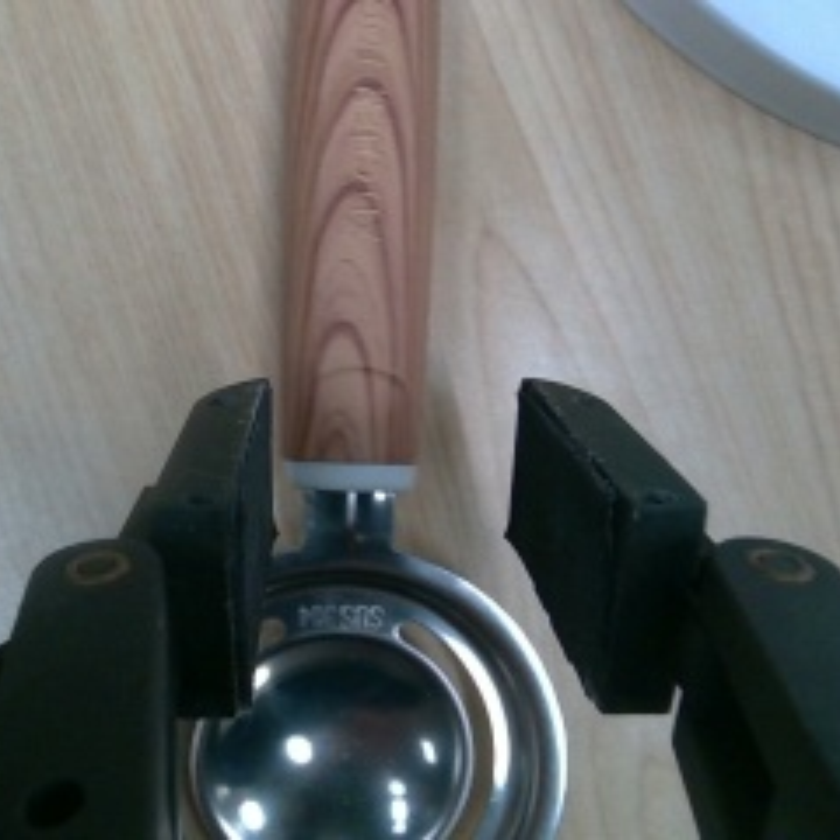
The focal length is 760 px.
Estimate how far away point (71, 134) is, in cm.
12.6
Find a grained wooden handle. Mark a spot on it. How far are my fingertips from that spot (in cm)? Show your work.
Where the fingertips would meet: at (411, 464), depth ≈ 11.2 cm
Grained wooden handle: at (362, 106), depth ≈ 11.3 cm
Ahead = object depth - fingertip depth = 11.3 - 11.2 = 0.1 cm
Right of the fingertips ≈ -0.7 cm
Down from the fingertips ≈ -5.3 cm
Total distance = √(ahead² + right² + down²) = √(0.1² + (-0.7)² + (-5.3)²) = 5.3 cm
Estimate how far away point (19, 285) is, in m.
0.126
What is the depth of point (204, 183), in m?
0.127
